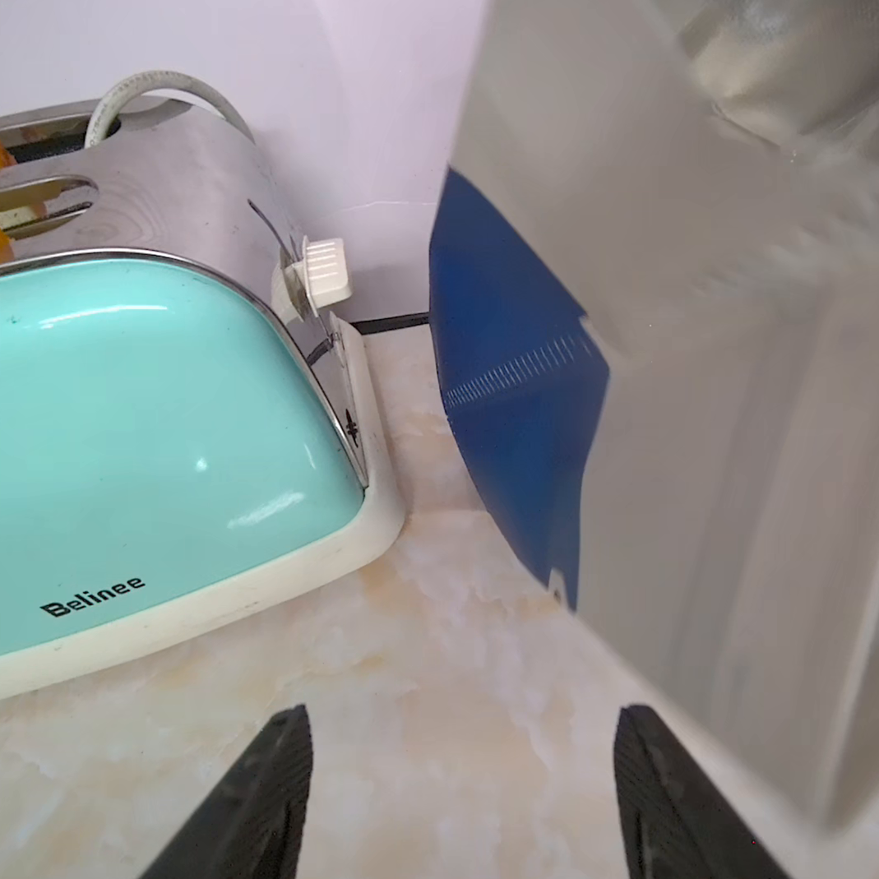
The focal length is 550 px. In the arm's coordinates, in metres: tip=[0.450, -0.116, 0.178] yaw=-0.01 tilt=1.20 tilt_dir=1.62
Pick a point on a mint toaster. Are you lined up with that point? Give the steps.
Mint toaster: at (1, 474)
Spot straight below the gripper: (514, 859)
Offset right in the picture ≈ -0.163 m
Offset up in the picture ≈ 0.090 m
Picture right, in the arm's axes = (cos(yaw), sin(yaw)) = (cos(-0.01), sin(-0.01)) = (1.000, -0.010)
Picture up, in the arm's axes = (-sin(yaw), cos(yaw)) = (0.010, 1.000)
Move = offset right * picture right + offset up * picture up = -0.163 * (1.000, -0.010) + 0.090 * (0.010, 1.000) = (-0.162, 0.092) m
Target = tip + move = (0.450, -0.116) + (-0.162, 0.092) = (0.288, -0.024) m
Length of the move = sqrt((-0.162)^2 + 0.092^2) = 0.186 m
Lined up (within 0.02 m)? 0.186 >= 0.02, so no
